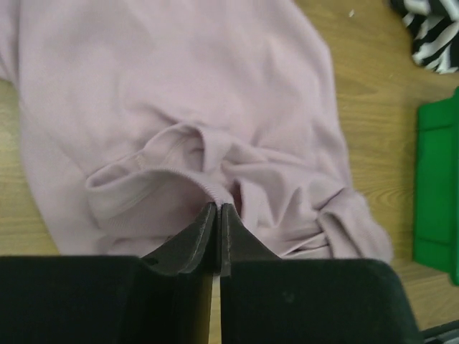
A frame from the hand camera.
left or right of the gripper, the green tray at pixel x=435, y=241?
For the green tray at pixel x=435, y=241, it's right.
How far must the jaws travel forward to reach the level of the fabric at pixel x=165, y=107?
I'd say 4.2in.
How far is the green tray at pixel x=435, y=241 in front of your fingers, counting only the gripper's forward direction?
3.2in.
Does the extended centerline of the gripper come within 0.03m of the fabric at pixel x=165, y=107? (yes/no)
No
